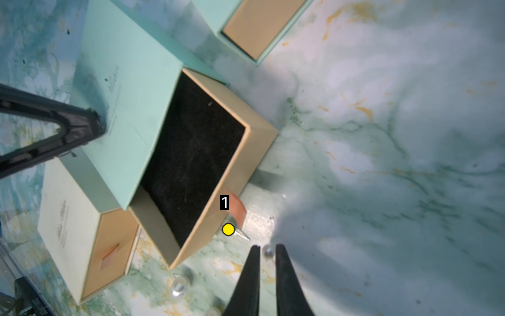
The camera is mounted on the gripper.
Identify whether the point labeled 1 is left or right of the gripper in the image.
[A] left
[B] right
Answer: A
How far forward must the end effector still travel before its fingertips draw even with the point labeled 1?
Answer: 0.018 m
